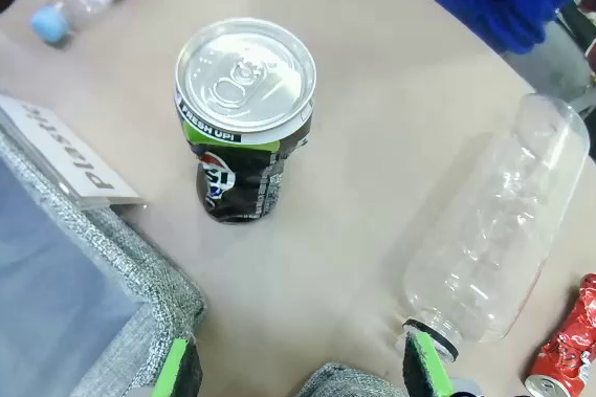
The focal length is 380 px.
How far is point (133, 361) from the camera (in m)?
0.23
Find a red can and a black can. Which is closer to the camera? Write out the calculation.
Red can: pixel (576, 342), depth ~ 25.7 cm
Black can: pixel (241, 117), depth ~ 13.4 cm
Comparison: 13.4 < 25.7
Answer: black can
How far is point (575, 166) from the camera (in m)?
0.23
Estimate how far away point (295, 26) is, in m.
0.28
